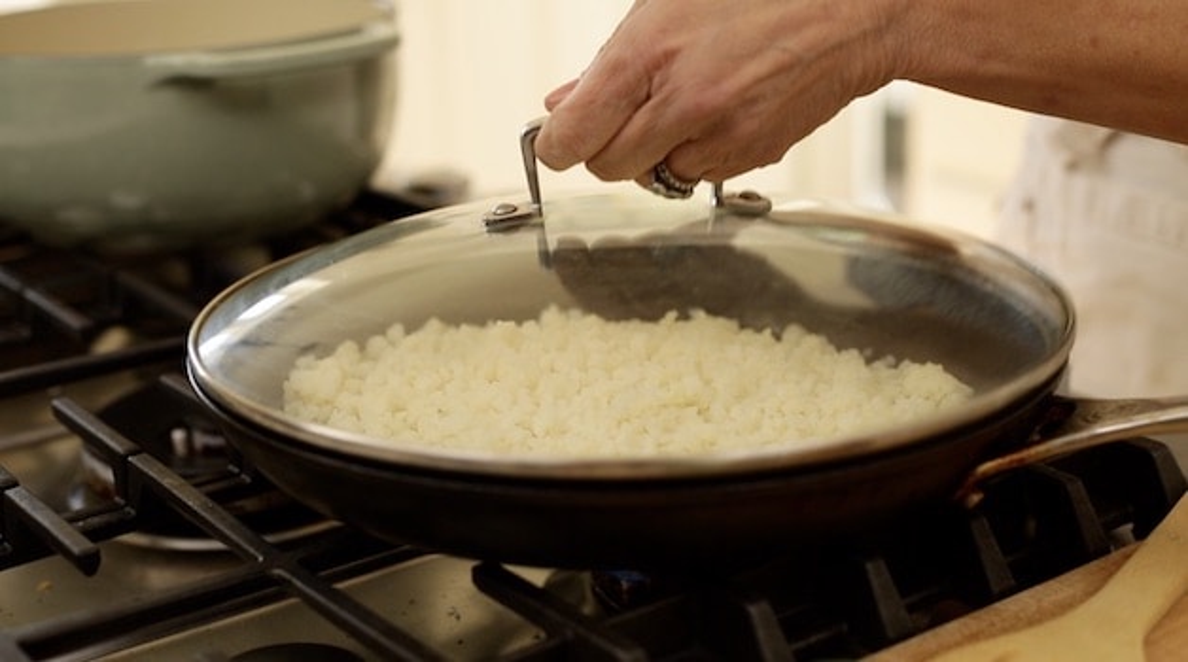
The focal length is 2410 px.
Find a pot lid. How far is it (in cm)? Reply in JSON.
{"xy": [644, 278], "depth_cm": 86.0}
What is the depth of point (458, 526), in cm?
70.5
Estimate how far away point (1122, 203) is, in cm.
108.5
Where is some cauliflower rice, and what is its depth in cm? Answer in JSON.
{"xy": [608, 388], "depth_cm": 78.7}
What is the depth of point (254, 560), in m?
0.75
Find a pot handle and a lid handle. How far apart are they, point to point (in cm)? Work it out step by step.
Pot handle: pixel (275, 55), depth: about 97.1 cm
Lid handle: pixel (536, 209), depth: about 87.1 cm
Gap across the image: about 12.7 cm
Depth gap = 97.1 - 87.1 = 10.0 cm
Total distance = sqrt(gap across the image^2 + depth gap^2) = sqrt(12.7^2 + 10.0^2) = 16.2 cm
